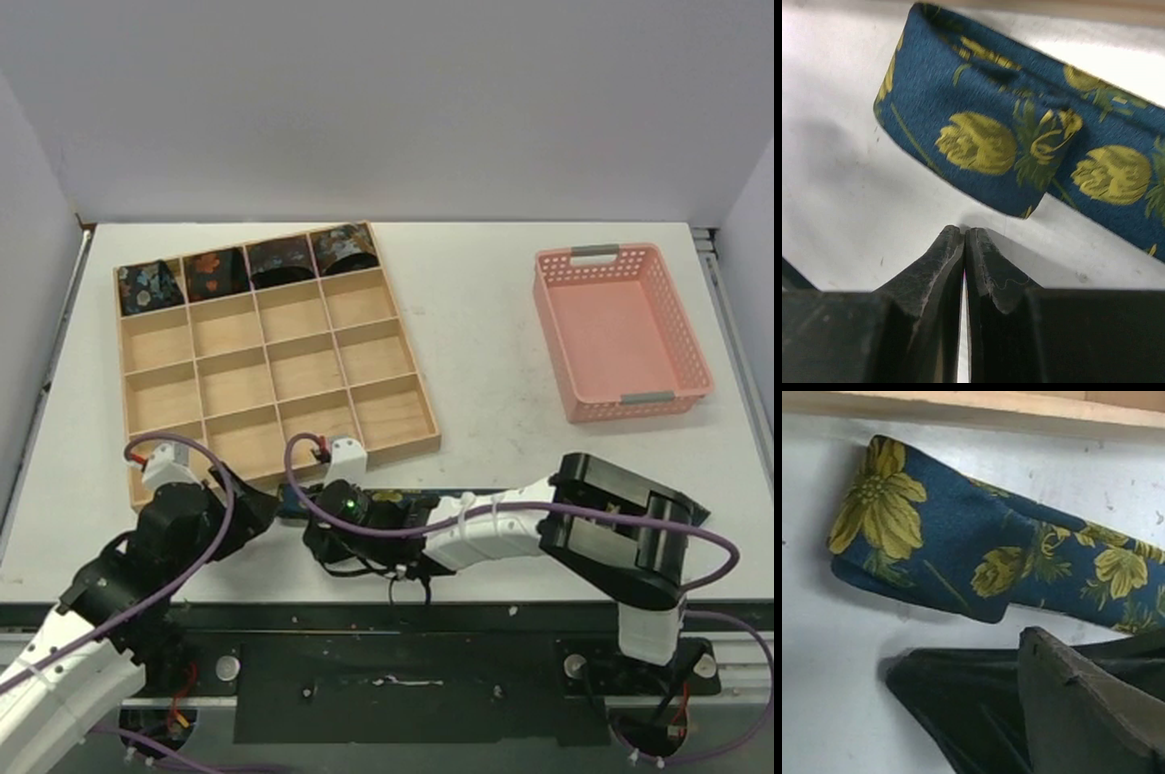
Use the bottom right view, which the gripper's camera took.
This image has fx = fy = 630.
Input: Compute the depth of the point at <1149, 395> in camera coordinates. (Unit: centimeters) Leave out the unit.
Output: 26.5
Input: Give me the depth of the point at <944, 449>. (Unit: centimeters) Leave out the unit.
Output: 24.1
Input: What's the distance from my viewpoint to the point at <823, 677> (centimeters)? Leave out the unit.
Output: 21.6
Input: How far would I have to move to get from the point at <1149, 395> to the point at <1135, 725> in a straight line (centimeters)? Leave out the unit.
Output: 20.6
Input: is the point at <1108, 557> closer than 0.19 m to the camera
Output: no
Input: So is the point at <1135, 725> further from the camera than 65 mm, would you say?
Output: yes
